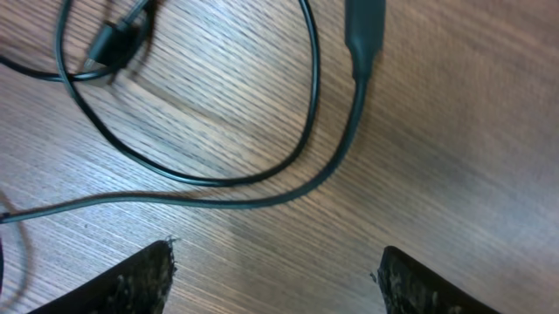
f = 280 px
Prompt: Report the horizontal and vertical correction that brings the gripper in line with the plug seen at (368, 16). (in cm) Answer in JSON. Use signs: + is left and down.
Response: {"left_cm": -3.6, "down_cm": -7.4}

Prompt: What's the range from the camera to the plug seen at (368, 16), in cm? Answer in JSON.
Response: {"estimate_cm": 11.3}

